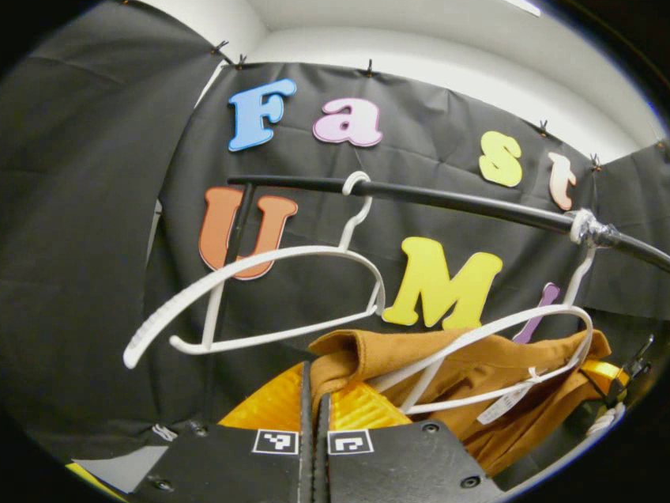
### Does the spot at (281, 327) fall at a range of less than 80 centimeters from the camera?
yes

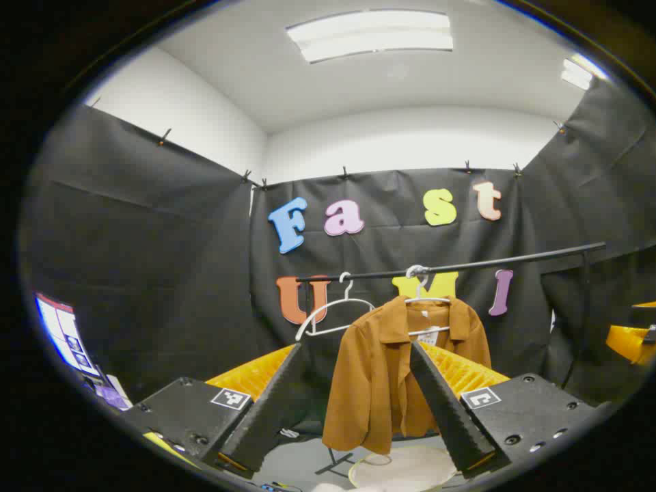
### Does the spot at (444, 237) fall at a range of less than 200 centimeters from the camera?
yes

